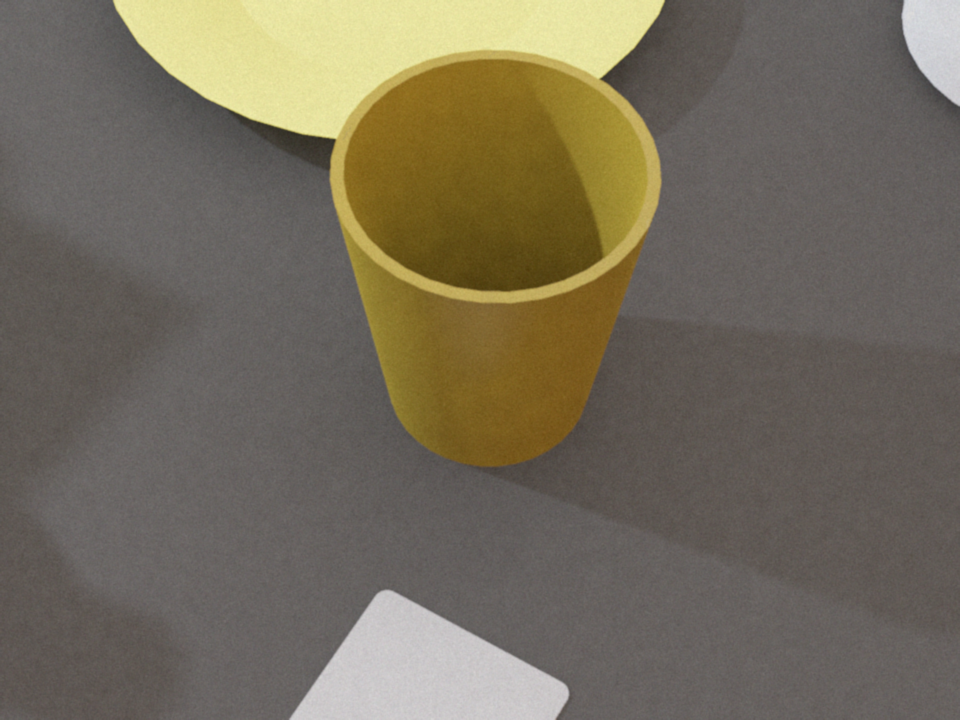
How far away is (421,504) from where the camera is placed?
0.49m

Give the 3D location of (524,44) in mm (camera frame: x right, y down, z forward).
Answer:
(13, -94, 573)

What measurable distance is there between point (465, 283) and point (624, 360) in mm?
48

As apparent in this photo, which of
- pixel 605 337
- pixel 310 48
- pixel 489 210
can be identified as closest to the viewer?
pixel 605 337

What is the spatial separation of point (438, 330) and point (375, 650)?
84 millimetres

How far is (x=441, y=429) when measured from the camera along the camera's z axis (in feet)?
1.59

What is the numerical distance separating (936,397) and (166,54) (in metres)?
0.24

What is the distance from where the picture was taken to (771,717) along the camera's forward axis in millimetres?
459

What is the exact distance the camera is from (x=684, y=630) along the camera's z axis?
472mm

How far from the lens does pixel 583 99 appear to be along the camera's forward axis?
0.46 m

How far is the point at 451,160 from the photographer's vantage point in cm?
48.3

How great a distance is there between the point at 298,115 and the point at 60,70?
82mm

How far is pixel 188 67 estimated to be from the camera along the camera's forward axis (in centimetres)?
55.3

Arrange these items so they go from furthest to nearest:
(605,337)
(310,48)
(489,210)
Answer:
1. (310,48)
2. (489,210)
3. (605,337)

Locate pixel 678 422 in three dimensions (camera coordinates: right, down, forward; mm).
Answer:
(52, 16, 506)

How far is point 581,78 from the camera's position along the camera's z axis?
45.8 cm

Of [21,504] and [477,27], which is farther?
[477,27]

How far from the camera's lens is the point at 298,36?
1.897ft

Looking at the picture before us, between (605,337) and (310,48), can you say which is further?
(310,48)

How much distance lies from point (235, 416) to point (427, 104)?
0.10 m

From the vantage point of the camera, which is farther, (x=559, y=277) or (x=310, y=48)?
(x=310, y=48)

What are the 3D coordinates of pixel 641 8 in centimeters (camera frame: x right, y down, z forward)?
(4.8, -10.4, 57.0)

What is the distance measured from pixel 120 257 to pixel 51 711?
136mm
